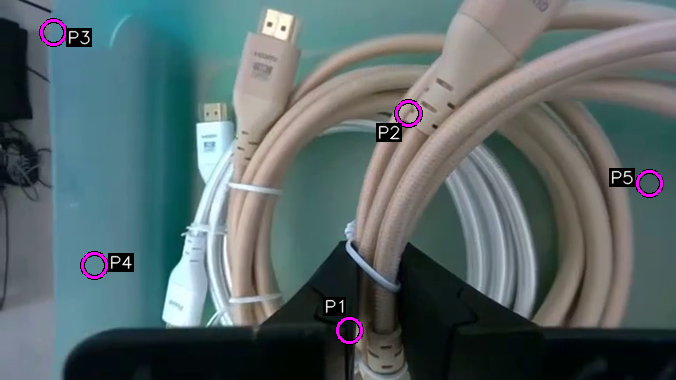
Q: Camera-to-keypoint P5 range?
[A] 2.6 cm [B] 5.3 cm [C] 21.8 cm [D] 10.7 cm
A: D
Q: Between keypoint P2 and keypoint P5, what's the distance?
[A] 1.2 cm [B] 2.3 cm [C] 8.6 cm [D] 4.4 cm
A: C
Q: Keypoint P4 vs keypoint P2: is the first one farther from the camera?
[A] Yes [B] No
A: A
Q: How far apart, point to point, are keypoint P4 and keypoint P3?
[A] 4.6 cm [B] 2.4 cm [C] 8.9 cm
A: C
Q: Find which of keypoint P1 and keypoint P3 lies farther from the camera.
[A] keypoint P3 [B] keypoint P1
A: A
